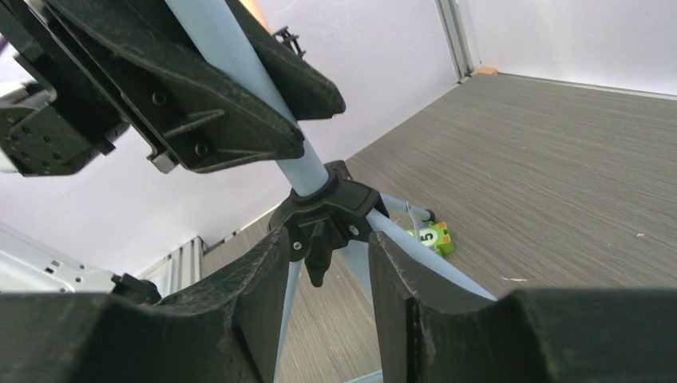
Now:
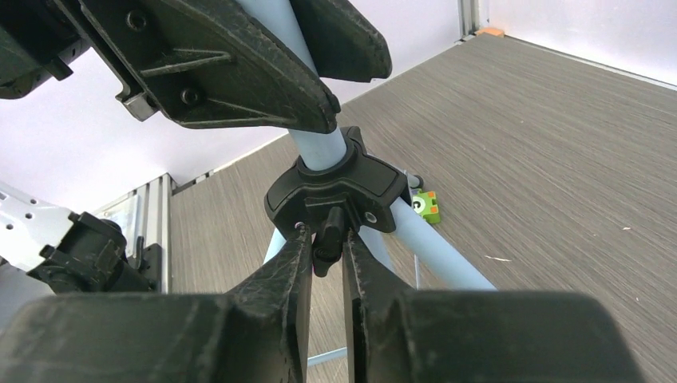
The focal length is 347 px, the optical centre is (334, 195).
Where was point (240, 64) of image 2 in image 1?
[232, 116]
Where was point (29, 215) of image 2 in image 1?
[78, 279]
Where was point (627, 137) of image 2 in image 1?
[628, 148]
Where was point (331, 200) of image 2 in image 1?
[318, 218]
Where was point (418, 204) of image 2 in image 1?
[431, 236]
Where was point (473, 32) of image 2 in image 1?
[468, 74]
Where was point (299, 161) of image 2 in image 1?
[292, 192]
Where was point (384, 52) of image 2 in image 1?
[335, 93]
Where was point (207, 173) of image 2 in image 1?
[234, 232]
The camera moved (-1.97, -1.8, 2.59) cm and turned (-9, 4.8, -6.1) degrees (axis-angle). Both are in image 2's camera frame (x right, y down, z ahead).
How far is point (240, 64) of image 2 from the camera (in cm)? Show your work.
Same point in image 1: (232, 116)
Lens distortion: small
Corrected for the turn = (232, 116) rotated by (9, -4.8, 6.1) degrees = (206, 40)
Disparity in x = 206 - 240 = -34 px
Pixels from centre = 206 - 334 = -128 px
Depth = (focal length · move right - pixels from centre · move ahead) / disparity = (347 · (-1.97) - (-128) · 2.59) / (-34) = (-683.59 - (-331.52)) / (-34) = -352.07 / (-34) = 10.4 cm
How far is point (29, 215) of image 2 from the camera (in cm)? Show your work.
Same point in image 1: (78, 279)
Lens distortion: small
Corrected for the turn = (78, 279) rotated by (9, -4.8, 6.1) degrees = (31, 197)
Disparity in y = 197 - 215 = -18 px
Pixels from centre = 197 - 195 = 2 px
Depth = (focal length · move down - pixels from centre · move ahead) / disparity = (347 · (-1.8) - 2 · 2.59) / (-18) = (-624.6 - 5.18) / (-18) = -629.78 / (-18) = 35.0 cm
